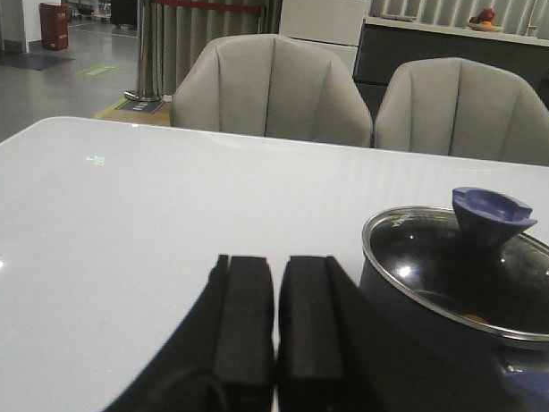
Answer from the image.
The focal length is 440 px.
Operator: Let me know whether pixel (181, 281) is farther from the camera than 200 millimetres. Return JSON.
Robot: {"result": true}
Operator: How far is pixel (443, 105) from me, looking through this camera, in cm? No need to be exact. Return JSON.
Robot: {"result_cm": 114}
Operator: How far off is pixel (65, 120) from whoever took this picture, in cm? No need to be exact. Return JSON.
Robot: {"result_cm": 79}
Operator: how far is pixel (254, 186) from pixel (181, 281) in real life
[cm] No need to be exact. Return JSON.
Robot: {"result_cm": 25}
